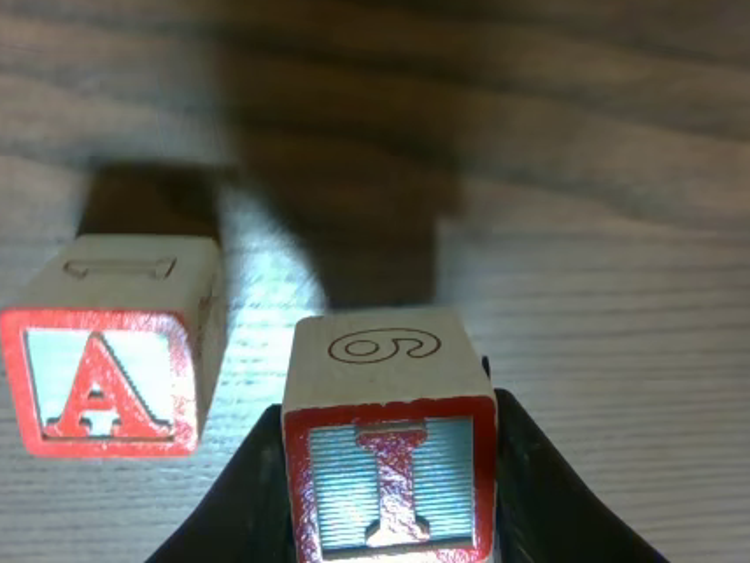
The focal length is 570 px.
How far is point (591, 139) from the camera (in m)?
0.116
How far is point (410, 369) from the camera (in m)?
0.088
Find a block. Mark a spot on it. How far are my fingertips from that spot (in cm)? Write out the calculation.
Where the fingertips would meet: pixel (373, 453), depth ≈ 9.5 cm
Block: pixel (389, 402), depth ≈ 7.9 cm
Forward = object depth - fingertip depth = 7.9 - 9.5 = -1.6 cm
Right of the fingertips ≈ 0.2 cm
Down from the fingertips ≈ -1.3 cm
Total distance = √(forward² + right² + down²) = √((-1.6)² + 0.2² + (-1.3)²) = 2.1 cm
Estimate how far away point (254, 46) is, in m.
0.104
